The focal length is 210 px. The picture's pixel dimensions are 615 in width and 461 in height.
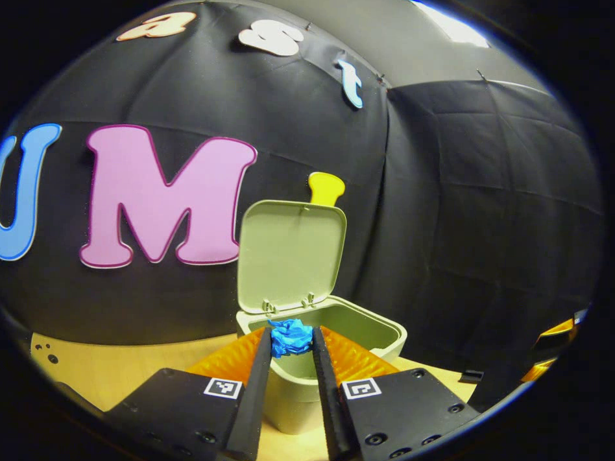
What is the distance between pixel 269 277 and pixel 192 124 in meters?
0.354

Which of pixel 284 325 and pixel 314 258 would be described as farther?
pixel 314 258

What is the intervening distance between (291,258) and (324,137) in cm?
44.6

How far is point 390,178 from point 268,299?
0.802 metres

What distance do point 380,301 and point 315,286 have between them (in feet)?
1.922

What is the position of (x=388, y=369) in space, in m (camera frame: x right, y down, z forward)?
(0.039, 0.072, 0.070)

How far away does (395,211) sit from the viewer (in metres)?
0.835

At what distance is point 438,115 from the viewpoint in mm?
728

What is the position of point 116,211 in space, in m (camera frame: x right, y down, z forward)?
(-0.330, -0.042, 0.246)

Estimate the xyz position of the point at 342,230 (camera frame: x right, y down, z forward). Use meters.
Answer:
(0.063, 0.000, 0.373)

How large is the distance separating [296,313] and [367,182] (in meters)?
0.615

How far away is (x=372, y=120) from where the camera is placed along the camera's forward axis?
29.19 inches

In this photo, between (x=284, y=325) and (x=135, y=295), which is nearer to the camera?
(x=284, y=325)

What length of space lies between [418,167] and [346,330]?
0.828m

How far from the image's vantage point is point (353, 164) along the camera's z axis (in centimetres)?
68.1

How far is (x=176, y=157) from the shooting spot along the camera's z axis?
30.3cm

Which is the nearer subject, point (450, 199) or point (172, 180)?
point (172, 180)

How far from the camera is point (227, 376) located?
0.210 feet

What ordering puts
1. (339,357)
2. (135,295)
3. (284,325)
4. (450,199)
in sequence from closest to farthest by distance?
(339,357)
(284,325)
(135,295)
(450,199)

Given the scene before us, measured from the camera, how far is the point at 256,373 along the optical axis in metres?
0.071

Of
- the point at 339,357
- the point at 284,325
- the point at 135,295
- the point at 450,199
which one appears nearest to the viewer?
the point at 339,357

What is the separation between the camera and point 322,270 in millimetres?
365

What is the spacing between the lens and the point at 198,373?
2.42 inches
